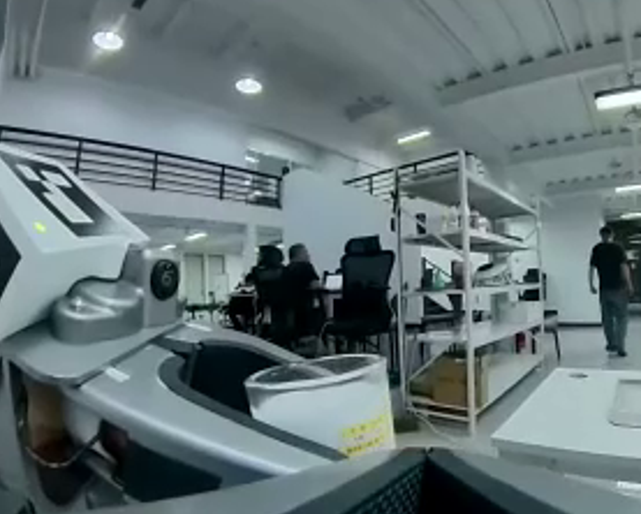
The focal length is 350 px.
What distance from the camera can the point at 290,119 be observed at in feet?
20.56

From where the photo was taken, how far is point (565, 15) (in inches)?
58.56

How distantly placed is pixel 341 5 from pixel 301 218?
17.847 ft

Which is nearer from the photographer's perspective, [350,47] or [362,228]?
[350,47]

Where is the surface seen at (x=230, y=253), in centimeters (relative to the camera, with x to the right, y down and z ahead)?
(-180.4, -7.9, 729.9)

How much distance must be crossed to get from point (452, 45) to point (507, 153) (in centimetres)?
204.1

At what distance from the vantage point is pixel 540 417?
0.49 meters

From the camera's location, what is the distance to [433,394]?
192.1 centimetres

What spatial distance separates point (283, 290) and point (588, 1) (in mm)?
2681

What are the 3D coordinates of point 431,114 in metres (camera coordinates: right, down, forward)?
(0.839, -1.173, 2.664)

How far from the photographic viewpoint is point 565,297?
4154 millimetres

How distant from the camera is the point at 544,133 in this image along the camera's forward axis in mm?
3011

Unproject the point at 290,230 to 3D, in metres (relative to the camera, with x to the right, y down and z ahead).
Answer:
(-0.604, -0.529, 7.248)

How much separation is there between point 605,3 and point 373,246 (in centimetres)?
207.8

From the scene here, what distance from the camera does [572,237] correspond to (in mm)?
4199

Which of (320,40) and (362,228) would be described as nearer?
(320,40)

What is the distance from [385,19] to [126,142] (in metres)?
5.23

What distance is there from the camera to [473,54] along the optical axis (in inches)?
80.82

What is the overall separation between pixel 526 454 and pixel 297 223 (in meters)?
6.88

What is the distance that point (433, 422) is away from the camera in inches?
75.20
